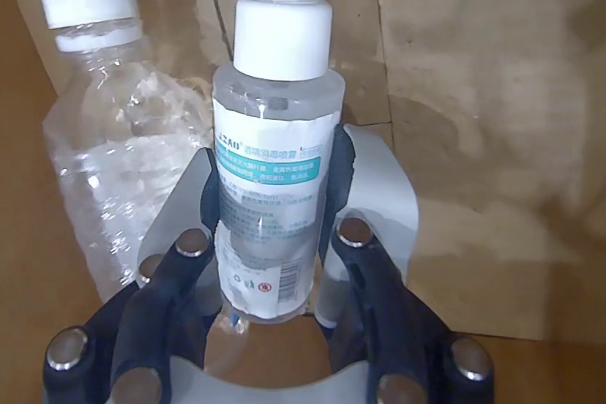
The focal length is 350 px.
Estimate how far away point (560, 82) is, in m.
0.104
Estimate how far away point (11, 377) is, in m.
0.166
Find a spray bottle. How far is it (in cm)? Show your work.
Position in the image: (279, 96)
Opposite edges: (214, 84), (341, 104)
Size in the image = √((341 − 214)² + (104 − 84)²) = 129 px
Physical size ≈ 3.5 cm
Distance from the camera = focal length × physical size / size in the image = 350 × 3.5 / 129 = 9.5 cm
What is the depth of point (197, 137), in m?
0.150
